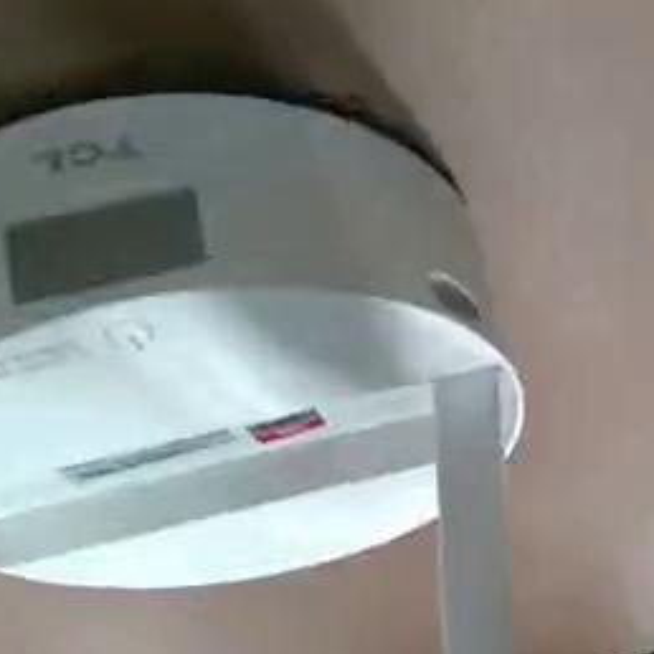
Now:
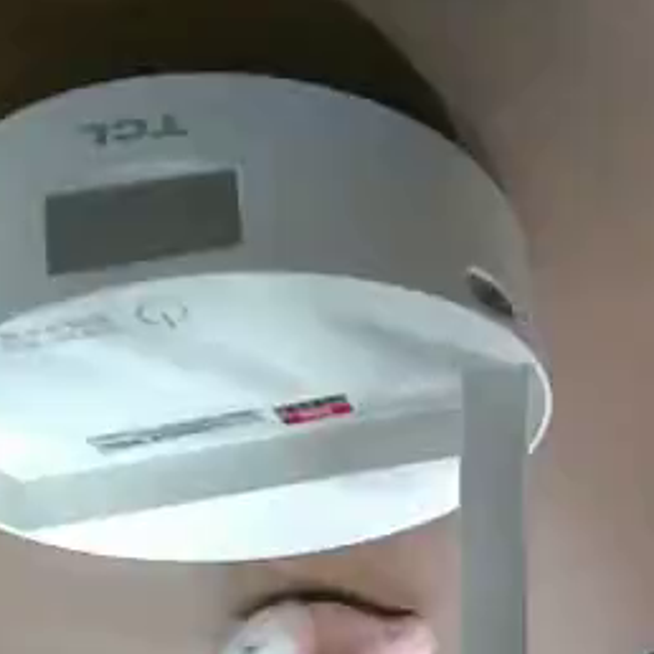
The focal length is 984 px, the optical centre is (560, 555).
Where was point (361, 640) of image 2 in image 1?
out of view
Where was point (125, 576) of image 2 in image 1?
out of view
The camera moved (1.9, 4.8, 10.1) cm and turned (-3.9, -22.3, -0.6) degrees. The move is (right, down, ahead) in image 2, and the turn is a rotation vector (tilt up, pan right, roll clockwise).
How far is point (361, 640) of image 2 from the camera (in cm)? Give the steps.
Same point in image 1: out of view, so can't triangulate
Estimated depth ≈ 40.6 cm
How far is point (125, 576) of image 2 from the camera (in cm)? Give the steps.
Same point in image 1: out of view, so can't triangulate
Estimated depth ≈ 36.5 cm
